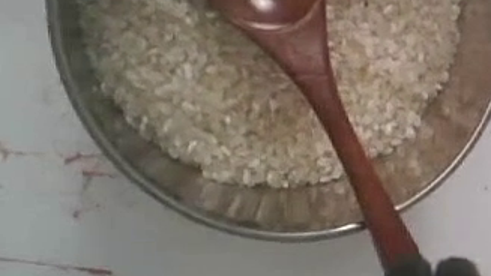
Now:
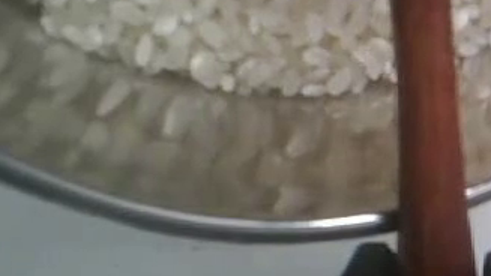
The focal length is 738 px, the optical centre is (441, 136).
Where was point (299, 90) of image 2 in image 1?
[318, 180]
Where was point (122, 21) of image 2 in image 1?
[235, 165]
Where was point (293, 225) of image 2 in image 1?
[327, 232]
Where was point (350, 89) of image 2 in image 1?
[342, 174]
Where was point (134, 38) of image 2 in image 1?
[241, 172]
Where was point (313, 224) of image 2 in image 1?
[335, 230]
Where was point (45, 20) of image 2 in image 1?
[206, 171]
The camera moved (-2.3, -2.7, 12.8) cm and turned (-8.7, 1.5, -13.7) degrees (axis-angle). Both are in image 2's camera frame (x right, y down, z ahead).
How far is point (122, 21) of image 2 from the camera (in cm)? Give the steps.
Match in image 1: (235, 165)
Lens distortion: small
Without the rotation = (235, 165) rotated by (8.7, -1.5, 13.7) degrees = (224, 0)
Parallax in x = 224 - 122 = 102 px
Pixels from centre = 224 - 441 = -217 px
Depth = (focal length * move right - pixels from centre * move ahead) / parallax = (738 * (-2.3) - (-217) * 12.8) / 102 = (-1697.4 - (-2777.6)) / 102 = 1080.2 / 102 = 10.6 cm
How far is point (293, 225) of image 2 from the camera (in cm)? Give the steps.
Match in image 1: (327, 232)
Lens distortion: small
Without the rotation = (327, 232) rotated by (8.7, -1.5, 13.7) degrees = (302, 89)
Parallax in y = 89 - 225 = -136 px
Pixels from centre = 89 - 136 = -47 px
Depth = (focal length * move down - pixels from centre * move ahead) / parallax = (738 * (-2.7) - (-47) * 12.8) / (-136) = (-1992.6 - (-601.6)) / (-136) = -1391 / (-136) = 10.2 cm
